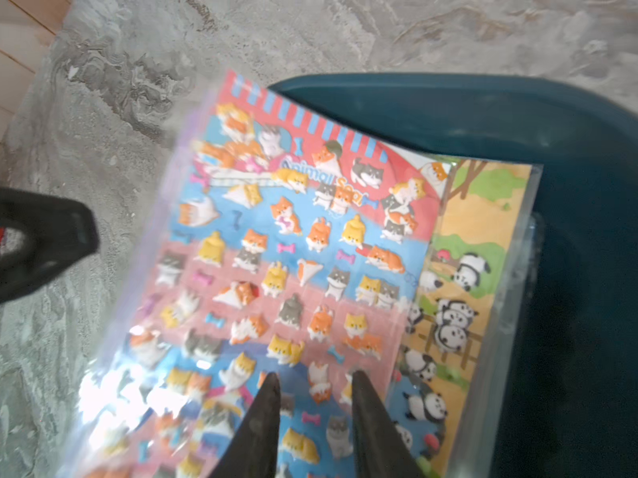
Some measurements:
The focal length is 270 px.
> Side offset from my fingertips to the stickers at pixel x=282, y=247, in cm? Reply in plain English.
Centering the tool tip on the stickers at pixel x=282, y=247 calls for a sideways translation of 1.5 centimeters to the left.
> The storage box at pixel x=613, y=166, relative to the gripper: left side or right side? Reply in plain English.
For alignment with the storage box at pixel x=613, y=166, the direction of travel is right.
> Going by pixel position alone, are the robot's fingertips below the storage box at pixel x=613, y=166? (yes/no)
Yes.
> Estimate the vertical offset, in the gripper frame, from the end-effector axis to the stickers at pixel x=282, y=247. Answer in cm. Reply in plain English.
In the gripper frame, the vertical correction needed to align with the stickers at pixel x=282, y=247 is 3.7 centimeters up.
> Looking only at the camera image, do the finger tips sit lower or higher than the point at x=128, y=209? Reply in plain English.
In the camera image, the finger tips appear lower than the point at x=128, y=209.
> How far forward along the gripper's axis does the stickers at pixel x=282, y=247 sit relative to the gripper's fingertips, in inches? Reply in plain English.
Ignoring sideways offset, the stickers at pixel x=282, y=247 is ahead of the fingertips along the gripper's axis by 1.1 inches.
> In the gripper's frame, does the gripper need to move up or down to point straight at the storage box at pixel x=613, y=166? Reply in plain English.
In gripper coordinates, the vertical direction toward the storage box at pixel x=613, y=166 is up.
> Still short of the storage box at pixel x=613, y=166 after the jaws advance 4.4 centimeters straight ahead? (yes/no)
no
